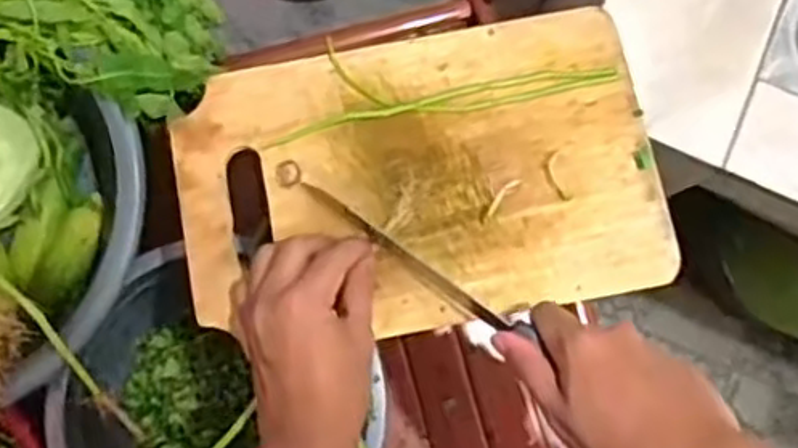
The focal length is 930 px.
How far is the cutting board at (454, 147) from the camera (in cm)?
58.0
